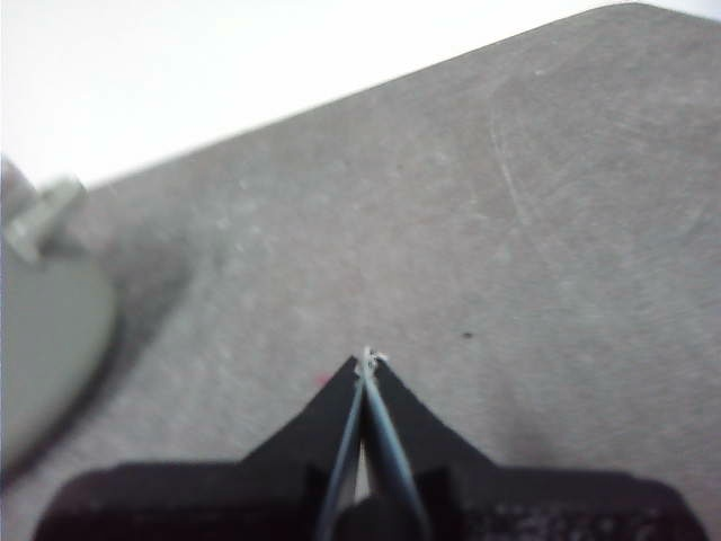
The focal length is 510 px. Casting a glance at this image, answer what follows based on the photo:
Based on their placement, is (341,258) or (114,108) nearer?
(341,258)

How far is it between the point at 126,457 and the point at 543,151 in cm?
38.5

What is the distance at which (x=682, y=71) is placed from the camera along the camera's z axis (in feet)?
1.553

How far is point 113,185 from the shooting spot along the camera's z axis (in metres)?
0.726

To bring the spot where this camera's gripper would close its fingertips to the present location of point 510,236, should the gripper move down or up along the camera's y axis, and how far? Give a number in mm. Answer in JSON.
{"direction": "up", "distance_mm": 49}

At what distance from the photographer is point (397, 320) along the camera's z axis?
0.324m

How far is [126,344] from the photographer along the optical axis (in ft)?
1.299

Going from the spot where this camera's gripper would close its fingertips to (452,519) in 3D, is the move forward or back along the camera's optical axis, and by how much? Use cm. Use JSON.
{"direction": "back", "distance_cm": 7.9}

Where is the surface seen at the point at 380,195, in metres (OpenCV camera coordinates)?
(0.010, -0.067, 0.465)

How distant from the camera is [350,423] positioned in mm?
94

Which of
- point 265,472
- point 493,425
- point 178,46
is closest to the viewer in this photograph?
point 265,472

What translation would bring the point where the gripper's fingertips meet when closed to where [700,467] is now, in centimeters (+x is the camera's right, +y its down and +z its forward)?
(13.2, 5.4, 7.0)

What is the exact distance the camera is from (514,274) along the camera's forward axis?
1.064 ft

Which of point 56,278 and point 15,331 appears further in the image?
point 56,278

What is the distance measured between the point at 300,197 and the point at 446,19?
14.03 inches

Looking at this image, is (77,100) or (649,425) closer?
(649,425)

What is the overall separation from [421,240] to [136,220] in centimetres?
37.6

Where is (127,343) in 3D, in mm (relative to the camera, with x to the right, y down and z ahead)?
(-188, 58, 397)

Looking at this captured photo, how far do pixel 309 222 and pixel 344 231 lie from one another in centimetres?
4.7

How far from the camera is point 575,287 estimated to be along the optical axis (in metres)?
0.299

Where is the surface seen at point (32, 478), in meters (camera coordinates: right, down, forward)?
(-0.208, 0.129, 0.312)

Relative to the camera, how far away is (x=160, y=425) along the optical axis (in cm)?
31.5

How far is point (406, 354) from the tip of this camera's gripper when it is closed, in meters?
0.169

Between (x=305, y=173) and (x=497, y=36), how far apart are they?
356 mm

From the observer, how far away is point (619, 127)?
1.403 feet

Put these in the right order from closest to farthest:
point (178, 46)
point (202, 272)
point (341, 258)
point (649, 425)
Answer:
point (649, 425) < point (341, 258) < point (202, 272) < point (178, 46)

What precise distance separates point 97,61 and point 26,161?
0.614 feet
